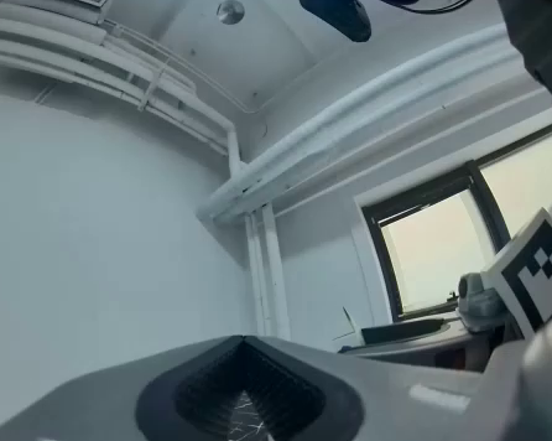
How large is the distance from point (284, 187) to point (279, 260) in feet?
1.679

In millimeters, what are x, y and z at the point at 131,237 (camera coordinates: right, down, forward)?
(-906, 88, 961)

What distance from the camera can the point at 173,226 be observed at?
1258 millimetres

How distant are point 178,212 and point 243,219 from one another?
60.7 centimetres

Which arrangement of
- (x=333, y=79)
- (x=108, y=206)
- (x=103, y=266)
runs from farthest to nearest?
(x=333, y=79) > (x=108, y=206) > (x=103, y=266)

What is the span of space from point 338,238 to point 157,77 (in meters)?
1.716

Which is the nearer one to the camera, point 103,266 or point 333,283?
point 103,266

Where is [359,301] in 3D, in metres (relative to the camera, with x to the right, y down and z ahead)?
(0.542, 0.494, 1.096)

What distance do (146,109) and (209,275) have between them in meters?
1.430

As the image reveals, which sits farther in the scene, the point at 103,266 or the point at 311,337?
the point at 311,337

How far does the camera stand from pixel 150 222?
3.642 feet

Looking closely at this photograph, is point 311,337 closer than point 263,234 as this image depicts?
Yes

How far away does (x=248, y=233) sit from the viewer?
4.910ft

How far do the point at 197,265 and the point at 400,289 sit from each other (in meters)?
1.514

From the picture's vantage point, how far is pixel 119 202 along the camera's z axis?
0.967 meters

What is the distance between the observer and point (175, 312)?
3.265 feet

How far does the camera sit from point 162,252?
110.4cm

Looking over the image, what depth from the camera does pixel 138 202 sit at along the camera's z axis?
1.084 metres

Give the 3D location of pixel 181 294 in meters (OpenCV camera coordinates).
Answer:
(-0.630, 0.496, 1.088)

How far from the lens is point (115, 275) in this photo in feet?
2.583

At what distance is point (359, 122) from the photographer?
0.967 meters

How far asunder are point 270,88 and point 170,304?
2.136m

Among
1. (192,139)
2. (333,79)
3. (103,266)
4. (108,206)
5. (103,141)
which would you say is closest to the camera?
(103,266)
